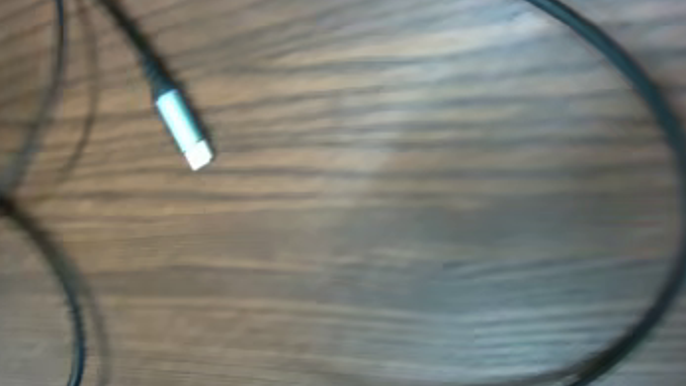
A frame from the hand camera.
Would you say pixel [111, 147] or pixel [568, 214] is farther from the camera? pixel [111, 147]
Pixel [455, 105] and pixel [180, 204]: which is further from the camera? pixel [180, 204]
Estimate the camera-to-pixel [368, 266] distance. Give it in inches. roughly 9 inches
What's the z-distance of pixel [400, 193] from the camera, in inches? roughly 8 inches
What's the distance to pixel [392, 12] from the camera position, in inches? roughly 8 inches
